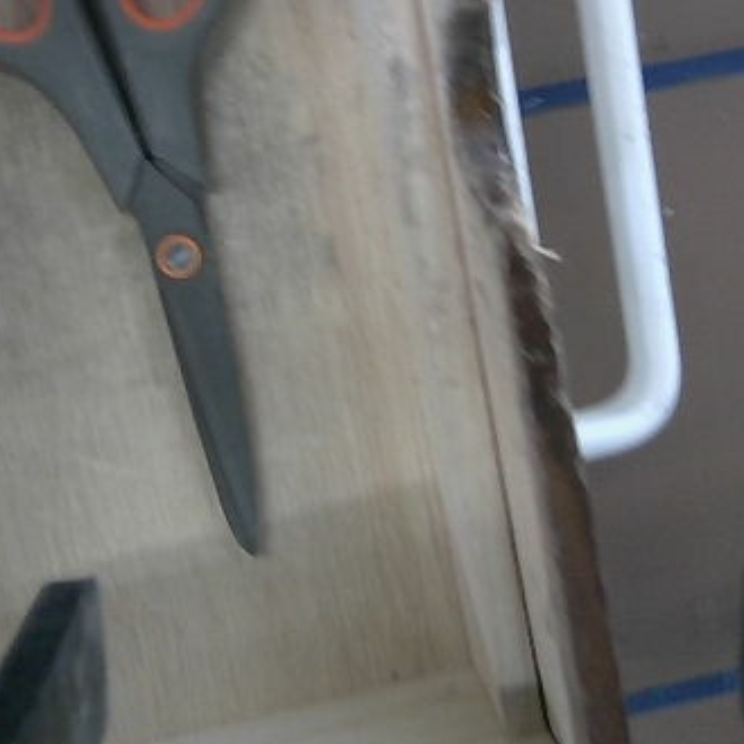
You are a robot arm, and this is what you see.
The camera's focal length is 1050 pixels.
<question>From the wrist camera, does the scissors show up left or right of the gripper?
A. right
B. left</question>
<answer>B</answer>
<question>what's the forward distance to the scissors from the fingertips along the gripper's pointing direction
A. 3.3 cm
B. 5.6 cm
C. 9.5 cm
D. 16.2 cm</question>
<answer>C</answer>
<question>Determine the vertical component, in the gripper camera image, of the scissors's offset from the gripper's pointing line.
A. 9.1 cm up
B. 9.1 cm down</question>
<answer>A</answer>
